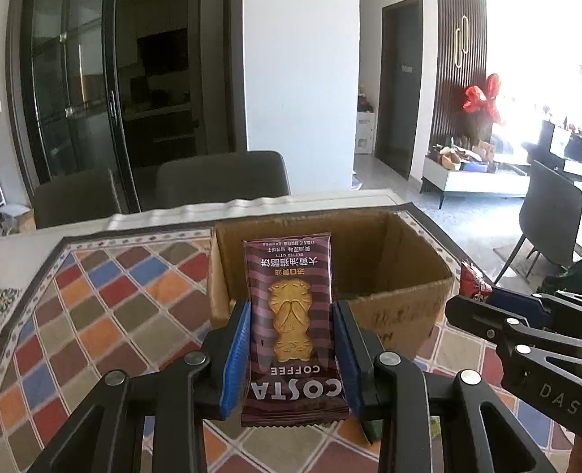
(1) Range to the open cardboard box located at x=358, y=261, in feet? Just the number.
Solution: 1.2
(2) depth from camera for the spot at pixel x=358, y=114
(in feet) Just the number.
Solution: 10.7
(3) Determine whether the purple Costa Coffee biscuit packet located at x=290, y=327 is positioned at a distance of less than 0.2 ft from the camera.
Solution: no
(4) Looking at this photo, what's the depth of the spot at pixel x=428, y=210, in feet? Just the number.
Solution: 7.3
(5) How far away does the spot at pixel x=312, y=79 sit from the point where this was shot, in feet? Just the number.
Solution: 4.0
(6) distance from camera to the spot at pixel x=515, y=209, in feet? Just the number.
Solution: 7.4
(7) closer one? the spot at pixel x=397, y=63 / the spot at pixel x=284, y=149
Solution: spot at pixel x=284, y=149
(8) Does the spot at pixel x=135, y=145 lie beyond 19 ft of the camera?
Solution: no
